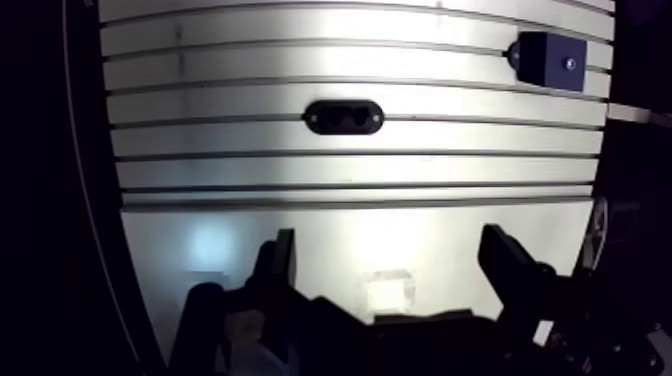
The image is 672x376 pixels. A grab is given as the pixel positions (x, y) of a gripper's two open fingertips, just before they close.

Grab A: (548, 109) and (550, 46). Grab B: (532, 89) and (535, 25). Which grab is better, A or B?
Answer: B

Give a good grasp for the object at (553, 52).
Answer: [[548, 92], [553, 28]]

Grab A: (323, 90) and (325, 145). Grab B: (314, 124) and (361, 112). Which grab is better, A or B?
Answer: A

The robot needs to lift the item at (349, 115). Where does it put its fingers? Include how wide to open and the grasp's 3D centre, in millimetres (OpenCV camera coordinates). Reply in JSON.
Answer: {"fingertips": [[332, 95], [343, 140]], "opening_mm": 64, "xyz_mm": [22, -96, 500]}

